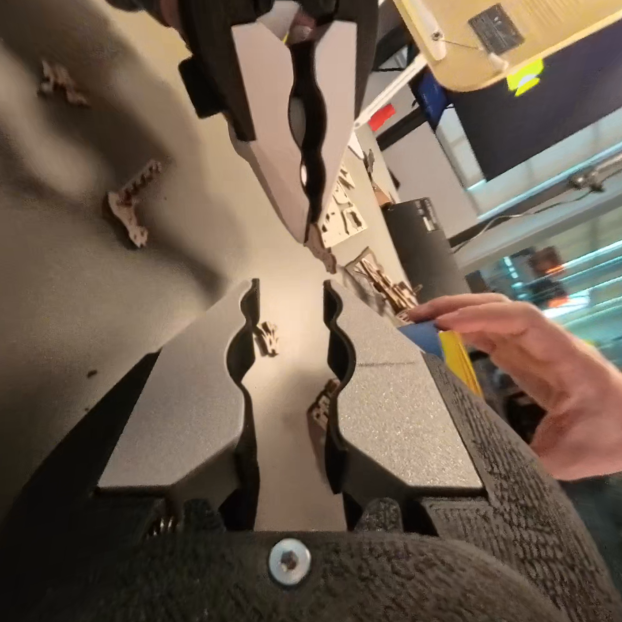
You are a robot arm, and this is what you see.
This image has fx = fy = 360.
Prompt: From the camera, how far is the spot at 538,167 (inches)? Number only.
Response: 176.5

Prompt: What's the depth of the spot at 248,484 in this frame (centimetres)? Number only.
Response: 14.6

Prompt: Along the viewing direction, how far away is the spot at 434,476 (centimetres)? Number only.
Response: 6.6

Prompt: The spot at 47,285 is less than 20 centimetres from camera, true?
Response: yes

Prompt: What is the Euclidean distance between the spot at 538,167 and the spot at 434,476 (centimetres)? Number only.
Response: 547.0

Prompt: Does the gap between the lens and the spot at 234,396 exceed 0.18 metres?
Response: no

